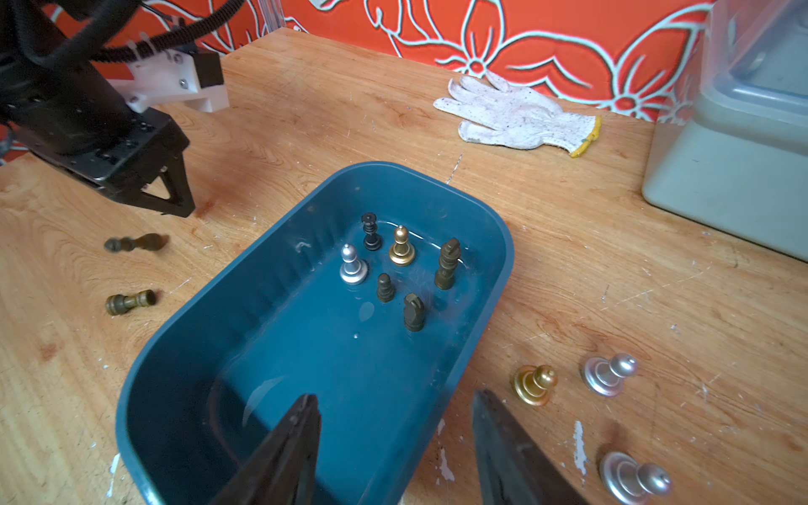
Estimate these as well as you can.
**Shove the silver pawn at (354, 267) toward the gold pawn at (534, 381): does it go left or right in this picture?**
right

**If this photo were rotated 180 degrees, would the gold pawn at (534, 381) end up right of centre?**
no

